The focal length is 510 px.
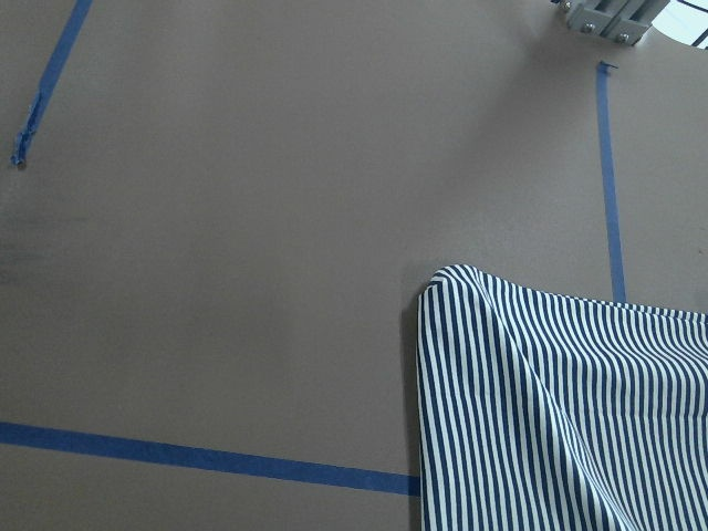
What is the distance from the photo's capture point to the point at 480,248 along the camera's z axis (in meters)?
0.35

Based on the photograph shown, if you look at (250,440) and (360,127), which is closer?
(250,440)

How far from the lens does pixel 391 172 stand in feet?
1.16

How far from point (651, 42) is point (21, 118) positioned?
0.50 metres

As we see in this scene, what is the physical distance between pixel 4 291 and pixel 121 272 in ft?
0.19

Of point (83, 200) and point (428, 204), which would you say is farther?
point (428, 204)

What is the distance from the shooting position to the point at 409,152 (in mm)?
363

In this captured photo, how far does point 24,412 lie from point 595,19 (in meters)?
0.50

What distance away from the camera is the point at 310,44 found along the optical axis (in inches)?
14.99

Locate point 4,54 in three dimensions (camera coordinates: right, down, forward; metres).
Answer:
(-0.225, -0.138, 0.329)

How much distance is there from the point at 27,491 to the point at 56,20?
0.971ft

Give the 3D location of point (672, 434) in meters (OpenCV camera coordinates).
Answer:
(0.200, 0.104, 0.323)

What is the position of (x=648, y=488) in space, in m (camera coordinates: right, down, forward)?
(0.176, 0.132, 0.307)

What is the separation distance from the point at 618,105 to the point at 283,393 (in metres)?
0.35

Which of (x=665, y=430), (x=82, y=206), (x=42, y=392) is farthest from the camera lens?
(x=665, y=430)

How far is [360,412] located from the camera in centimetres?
29.1

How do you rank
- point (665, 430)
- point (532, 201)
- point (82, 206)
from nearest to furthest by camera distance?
point (82, 206) < point (665, 430) < point (532, 201)

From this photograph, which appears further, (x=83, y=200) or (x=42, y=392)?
(x=83, y=200)

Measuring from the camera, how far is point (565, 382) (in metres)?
0.32

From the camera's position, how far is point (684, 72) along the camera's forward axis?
1.488ft

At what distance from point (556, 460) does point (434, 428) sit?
0.246ft

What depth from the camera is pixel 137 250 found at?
30.0 centimetres

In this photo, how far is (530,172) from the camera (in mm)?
378
